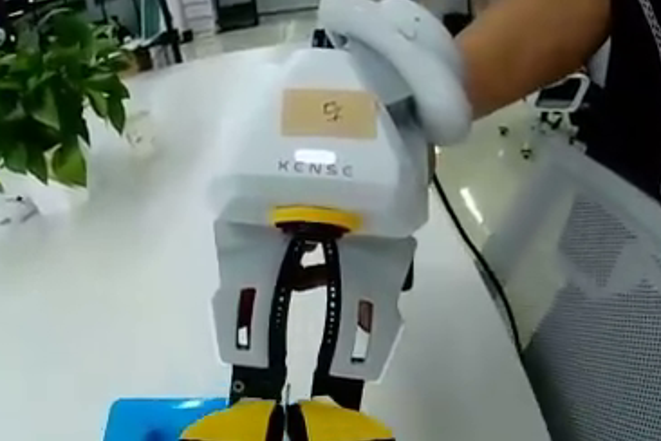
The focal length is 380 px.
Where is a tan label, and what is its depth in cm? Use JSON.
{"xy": [315, 111], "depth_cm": 9.7}
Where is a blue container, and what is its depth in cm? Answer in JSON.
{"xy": [145, 427], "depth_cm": 26.7}
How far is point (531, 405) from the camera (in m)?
0.24
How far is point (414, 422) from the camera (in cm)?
26.2
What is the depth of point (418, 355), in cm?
31.1
